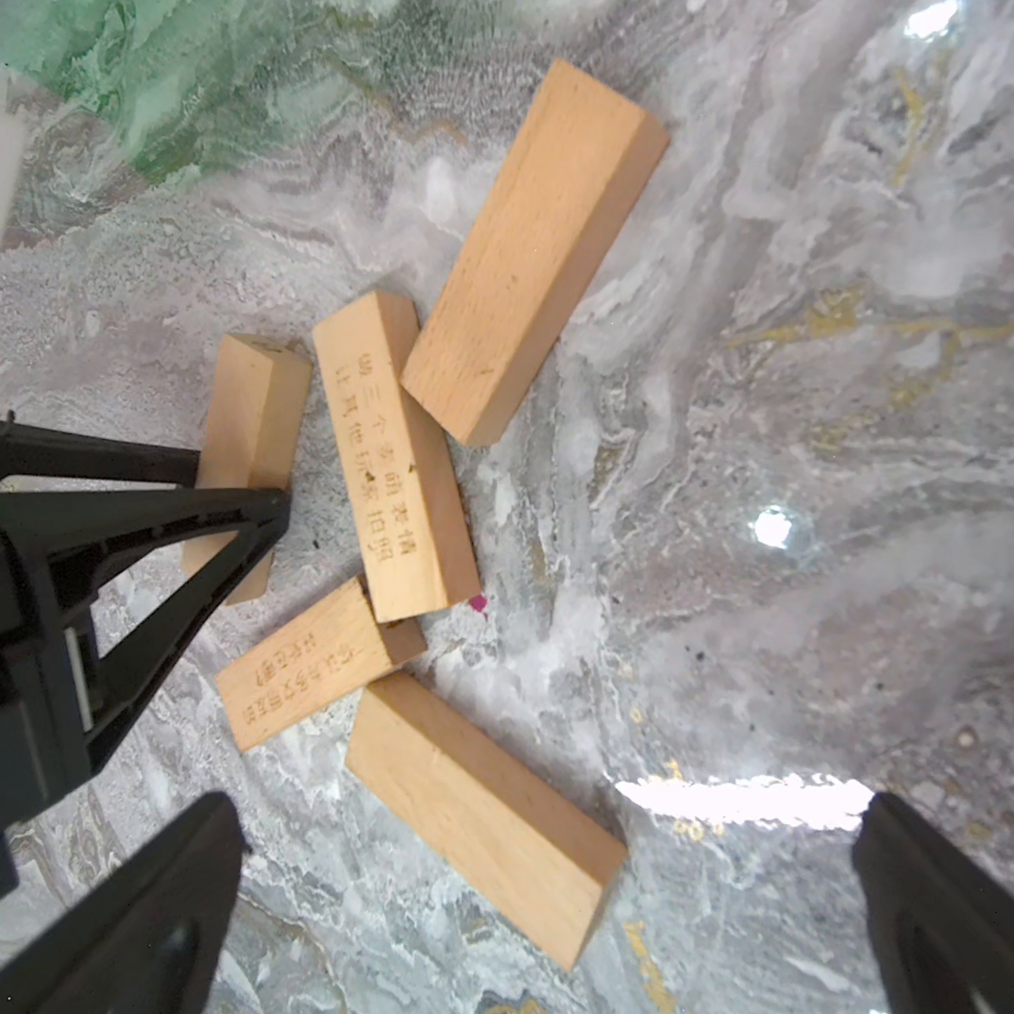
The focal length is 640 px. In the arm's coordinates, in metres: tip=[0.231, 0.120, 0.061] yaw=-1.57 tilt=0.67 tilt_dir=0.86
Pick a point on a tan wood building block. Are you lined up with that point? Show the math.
Tan wood building block: at (586, 147)
Going straight down, the gripper lands at: (665, 706)
Error right in the image ≈ -0.012 m
Error up in the image ≈ 0.109 m
Image right, in the arm's axes = (cos(yaw), sin(yaw)) = (cos(-1.57), sin(-1.57)) = (0.001, -1.000)
Image up, in the arm's axes = (-sin(yaw), cos(yaw)) = (1.000, 0.001)
Move = error right · image right + error up · image up = -0.012 · (0.001, -1.000) + 0.109 · (1.000, 0.001) = (0.109, 0.012) m
Target = tip + move = (0.231, 0.120) + (0.109, 0.012) = (0.340, 0.132) m
Length of the move = √(0.109² + 0.012²) = 0.110 m
Lined up (within 0.02 m)? 0.110 ≥ 0.02, so no
